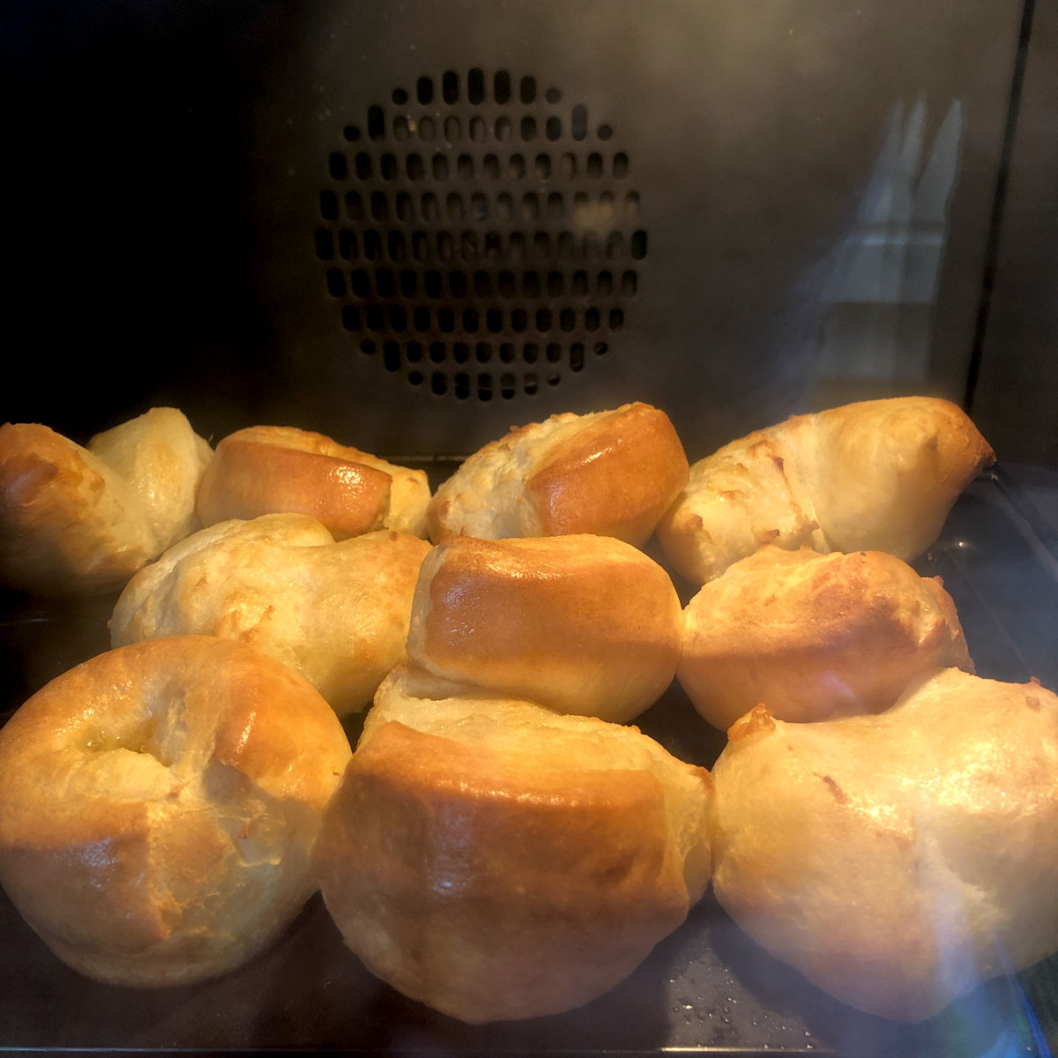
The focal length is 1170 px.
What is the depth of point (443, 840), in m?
0.322
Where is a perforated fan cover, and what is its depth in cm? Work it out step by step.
Pixel: (478, 236)
Edge pixels: (354, 115), (605, 353)
Span in the image = √((605 - 354)² + (353 - 115)²) = 346 px
Physical span ≈ 15.0 cm
Depth = focal length · physical span / span in the image = 1170 · 15.0 / 346 = 50.7 cm
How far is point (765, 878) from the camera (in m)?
0.350
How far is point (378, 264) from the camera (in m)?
0.515
